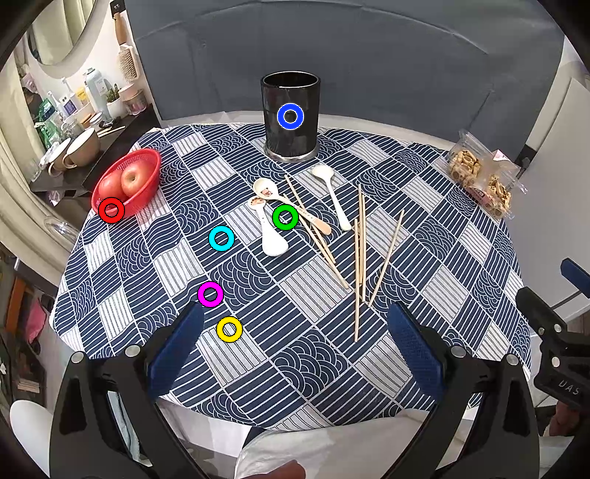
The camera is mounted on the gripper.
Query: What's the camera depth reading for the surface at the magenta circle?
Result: 11.5 in.
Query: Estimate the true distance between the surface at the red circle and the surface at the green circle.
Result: I'd say 12.4 in.
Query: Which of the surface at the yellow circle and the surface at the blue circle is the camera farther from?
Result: The surface at the blue circle.
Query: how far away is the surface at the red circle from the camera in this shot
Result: 11.9 in or so.
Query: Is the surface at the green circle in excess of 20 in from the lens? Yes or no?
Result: No.
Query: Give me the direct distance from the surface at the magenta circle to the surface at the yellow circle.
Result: My estimate is 2.2 in.
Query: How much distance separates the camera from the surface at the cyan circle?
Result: 13.4 in from the camera.
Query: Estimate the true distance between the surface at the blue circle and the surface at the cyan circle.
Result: That's roughly 9.2 in.
